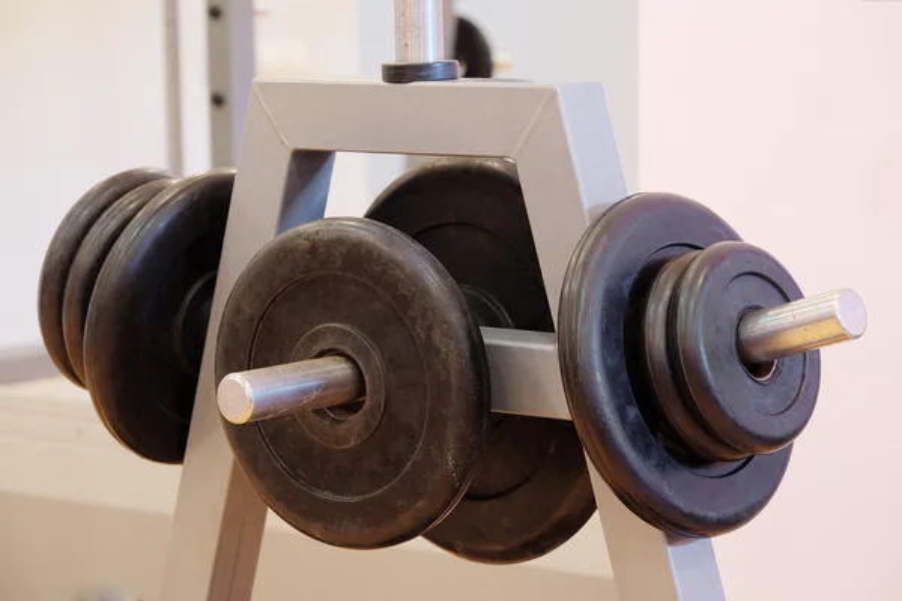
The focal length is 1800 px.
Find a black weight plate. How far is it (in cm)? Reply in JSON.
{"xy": [499, 295], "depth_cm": 157.6}
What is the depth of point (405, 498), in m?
1.412
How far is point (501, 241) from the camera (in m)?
1.578
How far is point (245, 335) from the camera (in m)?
1.495
